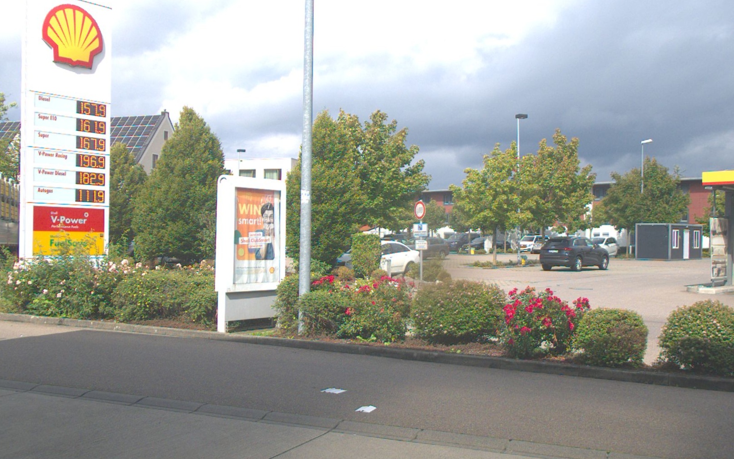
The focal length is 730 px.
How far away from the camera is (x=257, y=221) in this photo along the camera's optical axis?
44.1 feet

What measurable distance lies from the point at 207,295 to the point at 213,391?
19.8 ft

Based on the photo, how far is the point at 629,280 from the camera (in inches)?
1123

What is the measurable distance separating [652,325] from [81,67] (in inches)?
554

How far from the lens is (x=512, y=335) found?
9525mm

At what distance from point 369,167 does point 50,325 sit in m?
18.3

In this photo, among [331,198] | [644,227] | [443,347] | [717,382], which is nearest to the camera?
[717,382]

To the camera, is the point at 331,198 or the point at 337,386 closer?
the point at 337,386

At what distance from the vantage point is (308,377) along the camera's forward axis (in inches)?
335

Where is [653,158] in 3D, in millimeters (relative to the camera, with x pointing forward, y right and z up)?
(55423, 21629, 5098)

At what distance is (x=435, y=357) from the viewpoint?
32.1ft

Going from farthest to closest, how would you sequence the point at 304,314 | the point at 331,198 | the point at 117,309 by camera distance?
the point at 331,198 → the point at 117,309 → the point at 304,314

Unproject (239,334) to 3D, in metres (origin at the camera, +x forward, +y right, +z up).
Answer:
(11.57, -2.04, -1.60)

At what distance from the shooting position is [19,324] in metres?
14.1

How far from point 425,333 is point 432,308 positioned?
0.48m

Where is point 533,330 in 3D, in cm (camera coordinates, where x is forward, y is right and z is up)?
(923, 211, -122)

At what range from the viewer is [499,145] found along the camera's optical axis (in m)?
38.9

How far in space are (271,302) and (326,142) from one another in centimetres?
1394

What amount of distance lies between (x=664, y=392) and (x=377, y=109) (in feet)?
86.2

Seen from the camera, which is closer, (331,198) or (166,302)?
(166,302)

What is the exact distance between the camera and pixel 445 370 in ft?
29.5

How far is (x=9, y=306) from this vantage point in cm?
1497

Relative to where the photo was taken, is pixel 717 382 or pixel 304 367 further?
pixel 304 367
